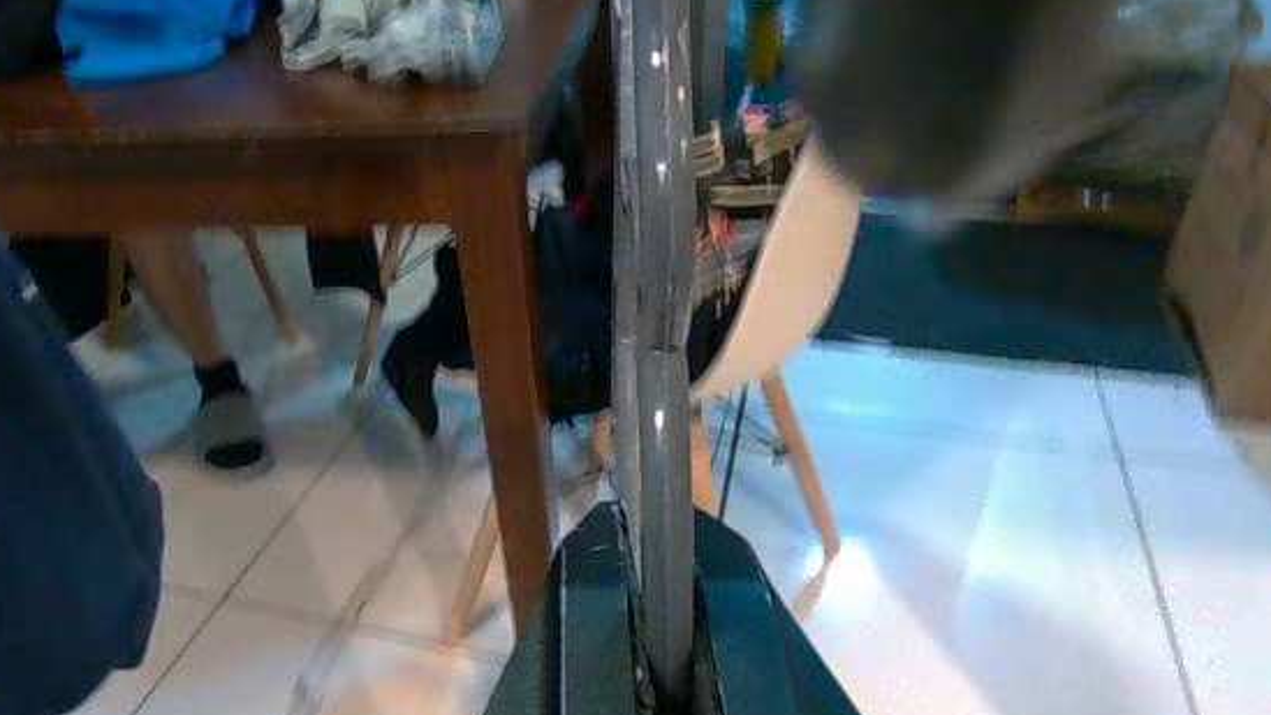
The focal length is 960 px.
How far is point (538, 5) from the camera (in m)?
0.850
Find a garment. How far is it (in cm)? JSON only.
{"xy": [401, 12], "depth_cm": 75.7}
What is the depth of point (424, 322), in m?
0.903
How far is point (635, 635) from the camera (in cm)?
8.1
